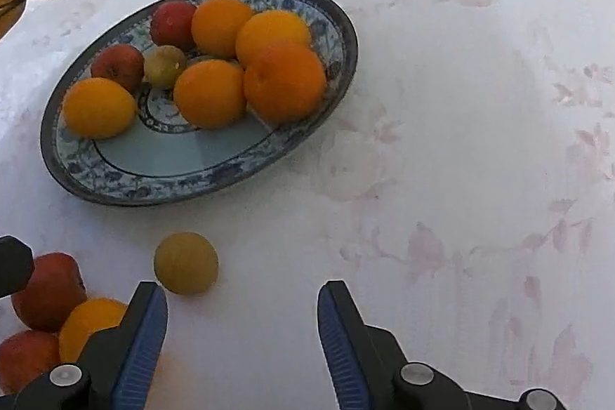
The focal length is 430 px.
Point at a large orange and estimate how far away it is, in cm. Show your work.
Location: (284, 82)
Opposite edges: (244, 91), (325, 75)
Size in pixels = √((325 - 244)² + (91 - 75)²) = 83 px
Real size ≈ 3.4 cm
Depth = focal length · real size / size in pixels = 430 · 3.4 / 83 = 17.6 cm
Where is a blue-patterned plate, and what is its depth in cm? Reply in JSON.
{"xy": [159, 161], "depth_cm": 20.2}
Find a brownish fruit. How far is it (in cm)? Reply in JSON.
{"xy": [54, 291], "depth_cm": 14.9}
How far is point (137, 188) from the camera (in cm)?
19.0
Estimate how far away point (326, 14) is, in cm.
22.1
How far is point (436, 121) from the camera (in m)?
0.180
